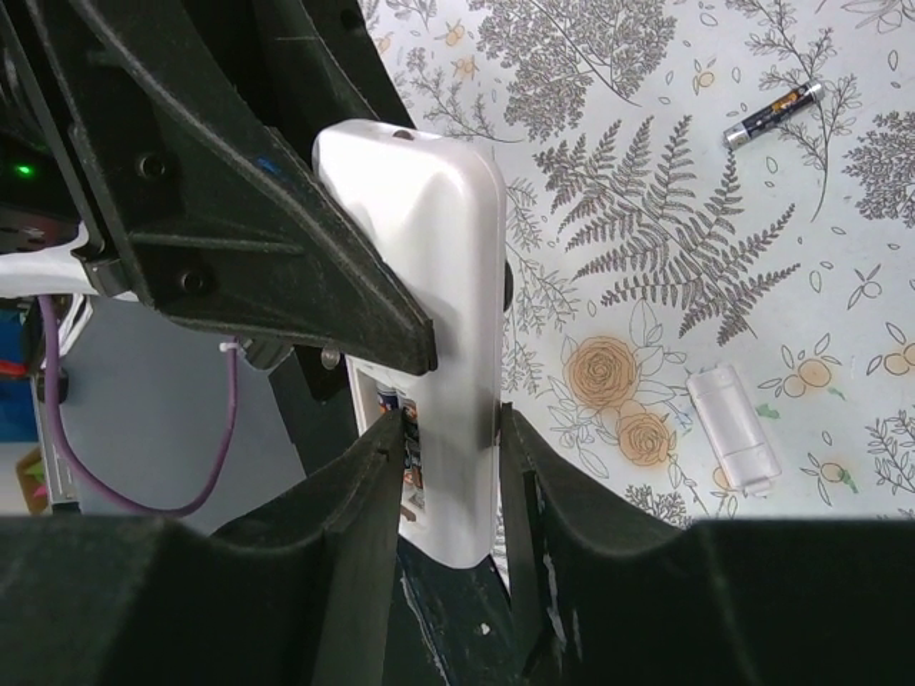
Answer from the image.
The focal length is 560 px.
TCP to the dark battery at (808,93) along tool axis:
168 mm
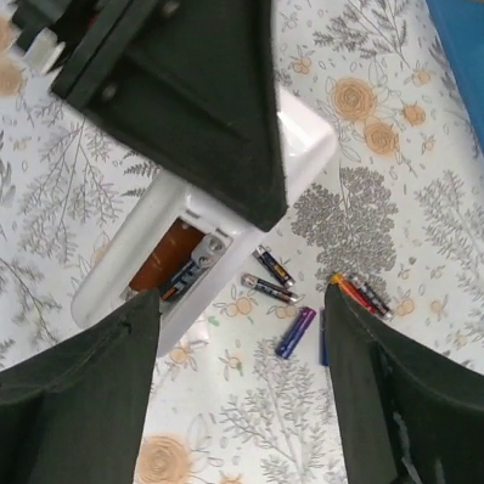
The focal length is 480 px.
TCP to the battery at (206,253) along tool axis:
32 mm
